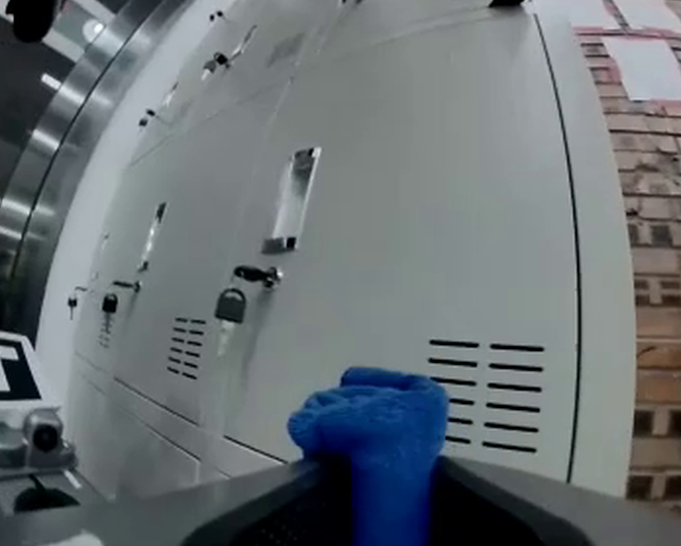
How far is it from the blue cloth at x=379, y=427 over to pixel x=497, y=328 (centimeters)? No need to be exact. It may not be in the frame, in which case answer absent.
10 centimeters

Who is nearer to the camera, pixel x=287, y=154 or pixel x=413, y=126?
pixel x=413, y=126

